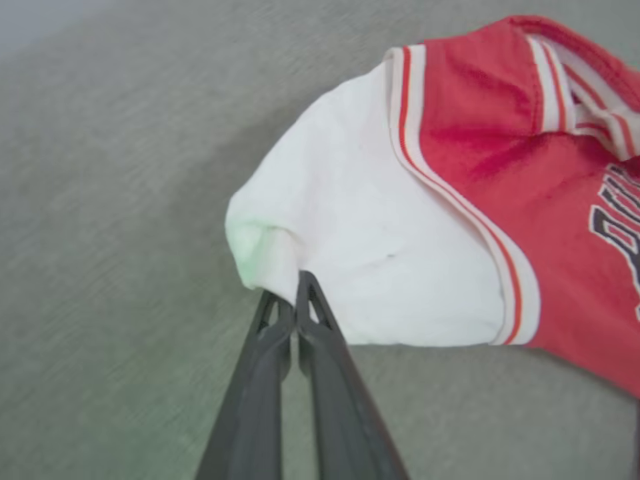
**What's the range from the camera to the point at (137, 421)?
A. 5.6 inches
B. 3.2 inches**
A

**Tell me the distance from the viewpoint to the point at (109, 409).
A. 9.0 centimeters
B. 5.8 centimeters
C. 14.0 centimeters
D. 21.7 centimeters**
C

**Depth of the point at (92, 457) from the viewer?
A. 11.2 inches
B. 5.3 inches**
B

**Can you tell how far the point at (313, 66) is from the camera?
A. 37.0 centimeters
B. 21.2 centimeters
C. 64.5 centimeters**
B

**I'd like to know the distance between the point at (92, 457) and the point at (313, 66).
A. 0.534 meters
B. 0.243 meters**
B

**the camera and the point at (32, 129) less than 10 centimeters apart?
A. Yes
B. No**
B

